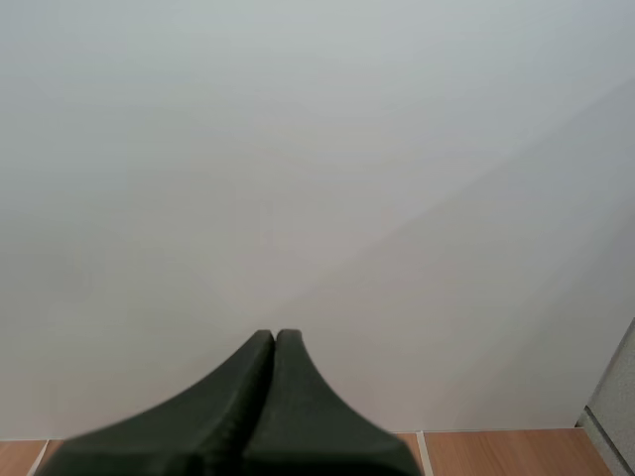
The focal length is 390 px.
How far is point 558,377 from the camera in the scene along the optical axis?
0.56 meters

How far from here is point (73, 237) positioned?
42.0 cm

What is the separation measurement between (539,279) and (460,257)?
107mm

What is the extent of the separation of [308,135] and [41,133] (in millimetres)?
250

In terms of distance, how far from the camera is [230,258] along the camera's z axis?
0.44 metres

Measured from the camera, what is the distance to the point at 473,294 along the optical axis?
47.0 centimetres

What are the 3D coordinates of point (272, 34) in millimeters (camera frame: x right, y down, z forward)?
(-39, -172, 315)

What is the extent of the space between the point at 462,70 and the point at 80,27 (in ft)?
1.05

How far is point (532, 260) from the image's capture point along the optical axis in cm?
44.4

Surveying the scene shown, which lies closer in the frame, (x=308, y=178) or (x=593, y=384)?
(x=308, y=178)

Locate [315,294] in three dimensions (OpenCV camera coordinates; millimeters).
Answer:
(-6, 63, 467)

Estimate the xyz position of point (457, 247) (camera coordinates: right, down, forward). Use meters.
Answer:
(0.155, 0.006, 0.432)

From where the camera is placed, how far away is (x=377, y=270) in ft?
1.47

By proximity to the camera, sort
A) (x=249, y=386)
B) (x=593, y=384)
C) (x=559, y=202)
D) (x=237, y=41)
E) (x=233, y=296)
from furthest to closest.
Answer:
(x=593, y=384) → (x=233, y=296) → (x=559, y=202) → (x=237, y=41) → (x=249, y=386)

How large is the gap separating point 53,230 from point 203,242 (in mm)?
164

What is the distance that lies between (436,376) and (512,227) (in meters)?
0.25

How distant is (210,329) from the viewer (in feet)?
1.64

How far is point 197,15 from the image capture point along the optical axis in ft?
1.01

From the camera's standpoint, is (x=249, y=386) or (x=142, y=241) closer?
(x=249, y=386)

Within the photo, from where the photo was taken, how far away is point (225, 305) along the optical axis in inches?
18.75

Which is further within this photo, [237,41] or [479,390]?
[479,390]

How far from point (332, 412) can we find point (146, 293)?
1.481ft

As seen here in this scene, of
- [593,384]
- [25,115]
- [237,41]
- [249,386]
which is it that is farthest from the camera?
[593,384]
